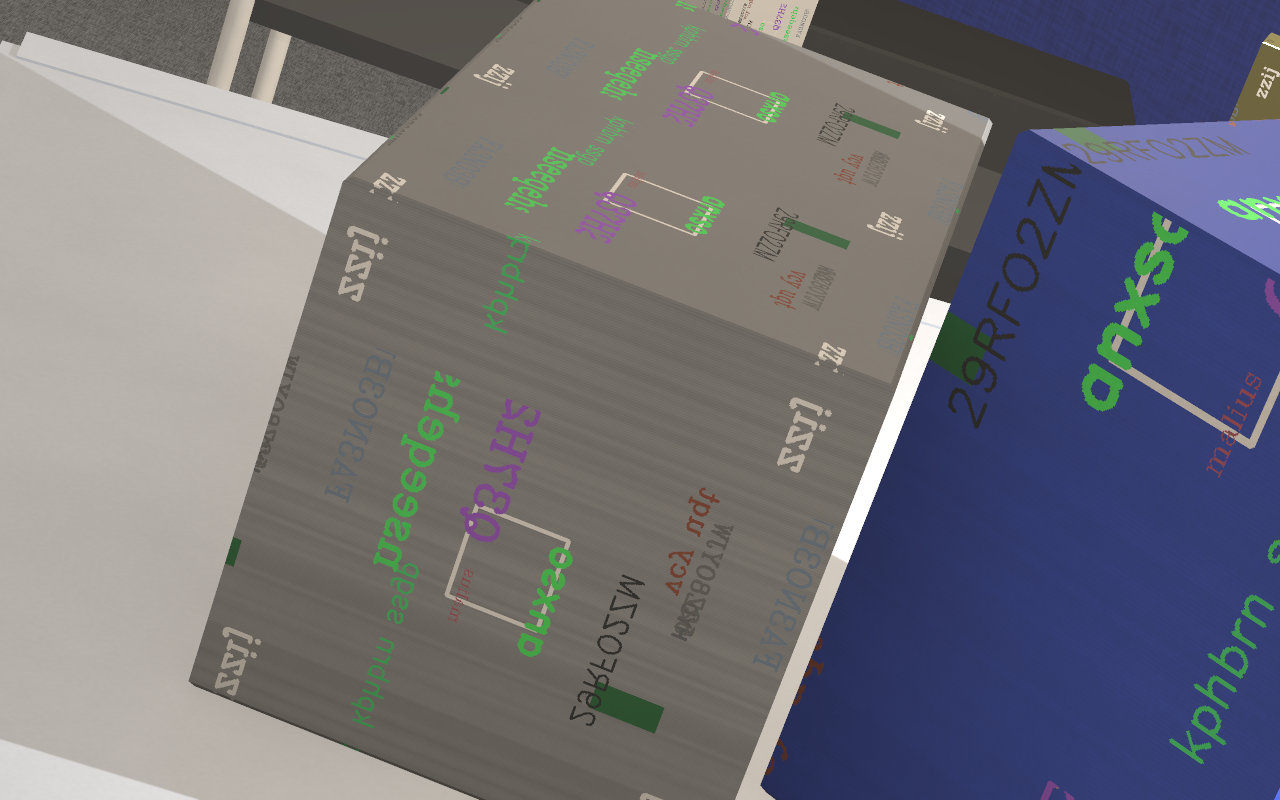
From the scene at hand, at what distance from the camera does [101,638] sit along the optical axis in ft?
1.300

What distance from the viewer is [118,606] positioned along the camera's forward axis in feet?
1.328

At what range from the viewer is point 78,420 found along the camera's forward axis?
0.449 metres

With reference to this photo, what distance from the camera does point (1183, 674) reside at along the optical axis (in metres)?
0.371

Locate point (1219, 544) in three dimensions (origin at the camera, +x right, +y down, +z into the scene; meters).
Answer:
(0.067, 0.017, 0.366)

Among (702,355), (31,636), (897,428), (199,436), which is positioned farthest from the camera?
(897,428)

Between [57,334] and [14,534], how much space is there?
2.57 inches

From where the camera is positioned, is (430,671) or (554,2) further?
(554,2)

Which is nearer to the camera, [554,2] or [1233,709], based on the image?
[1233,709]

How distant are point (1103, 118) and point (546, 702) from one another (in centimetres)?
311.4

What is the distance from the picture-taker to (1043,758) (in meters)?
0.385

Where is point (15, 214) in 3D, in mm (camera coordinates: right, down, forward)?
(-100, -30, 507)

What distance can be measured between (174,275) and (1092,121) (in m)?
2.970

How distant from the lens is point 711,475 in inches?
14.53

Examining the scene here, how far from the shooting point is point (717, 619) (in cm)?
37.5

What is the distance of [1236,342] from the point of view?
36.2 centimetres

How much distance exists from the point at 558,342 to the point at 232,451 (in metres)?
0.102
